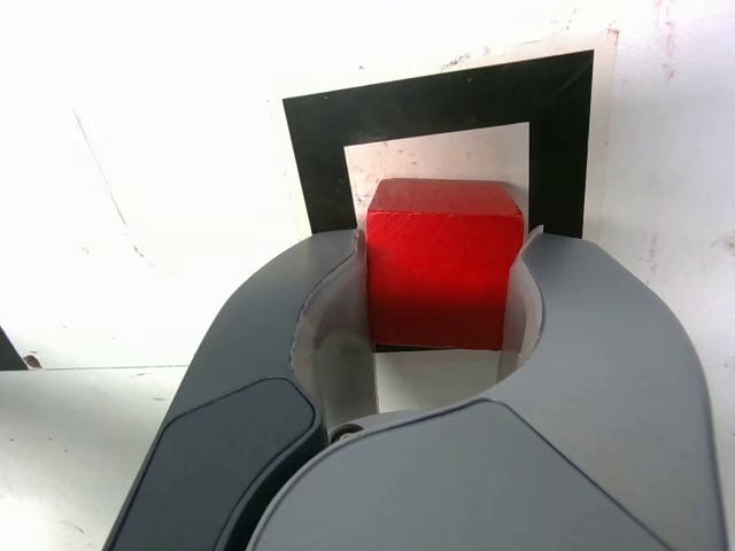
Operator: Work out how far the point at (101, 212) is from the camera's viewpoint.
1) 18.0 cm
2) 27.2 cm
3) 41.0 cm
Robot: 1
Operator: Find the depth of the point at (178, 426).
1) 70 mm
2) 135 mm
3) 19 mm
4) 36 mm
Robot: 1
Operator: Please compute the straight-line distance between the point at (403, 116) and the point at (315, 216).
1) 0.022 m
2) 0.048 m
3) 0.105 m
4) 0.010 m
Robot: 2
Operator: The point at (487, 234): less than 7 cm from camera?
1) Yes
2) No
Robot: 2
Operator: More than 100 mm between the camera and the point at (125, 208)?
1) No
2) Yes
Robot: 2
